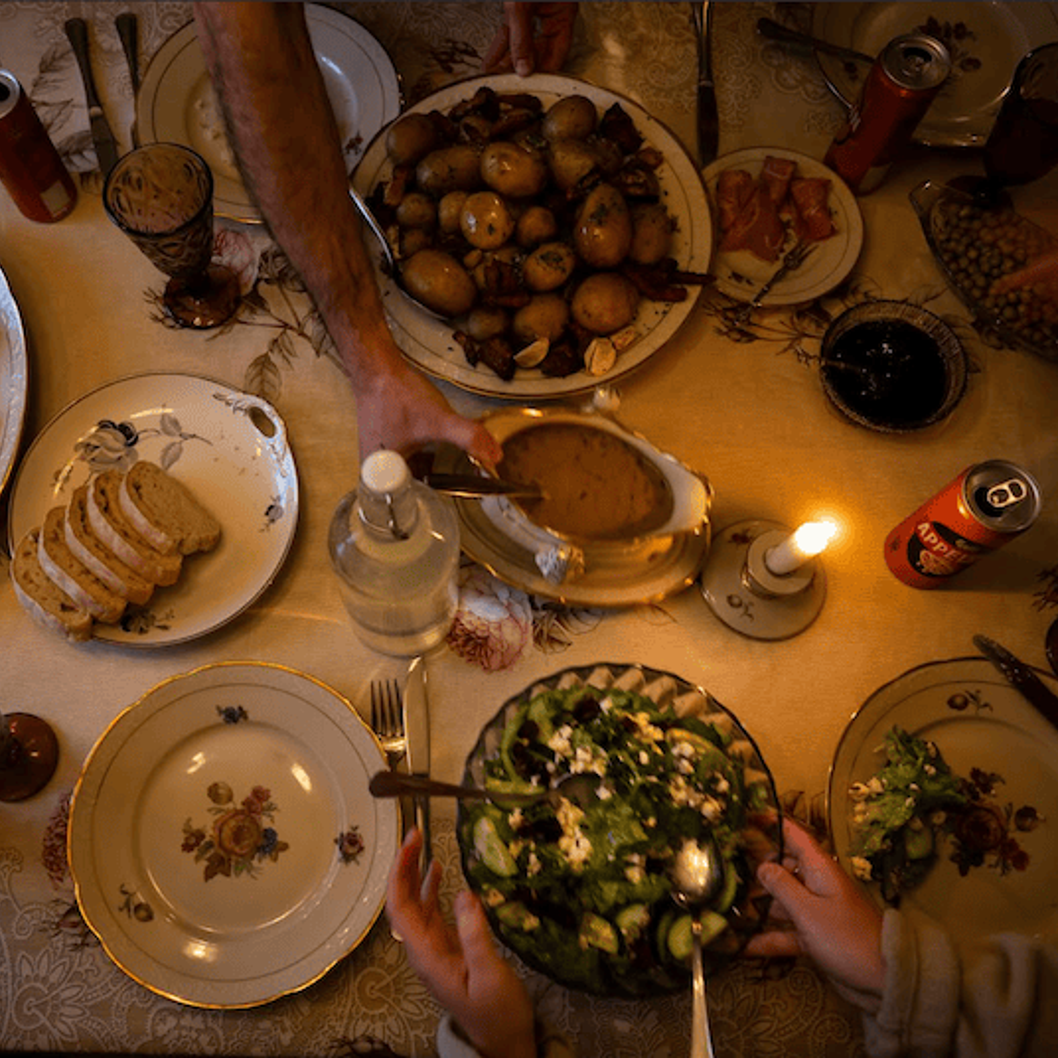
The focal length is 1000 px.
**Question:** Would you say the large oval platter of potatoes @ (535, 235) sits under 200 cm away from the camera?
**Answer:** yes

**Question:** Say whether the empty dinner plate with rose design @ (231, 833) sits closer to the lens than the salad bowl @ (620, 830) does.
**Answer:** no

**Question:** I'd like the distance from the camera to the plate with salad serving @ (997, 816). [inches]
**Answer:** About 26.8 in.

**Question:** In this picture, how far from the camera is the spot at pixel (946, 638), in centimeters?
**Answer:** Depth: 73.9 cm.

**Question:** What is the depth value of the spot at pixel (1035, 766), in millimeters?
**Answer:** The camera is 689 mm from the spot at pixel (1035, 766).

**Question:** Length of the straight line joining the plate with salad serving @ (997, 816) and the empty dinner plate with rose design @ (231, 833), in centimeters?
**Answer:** approx 52.8 cm

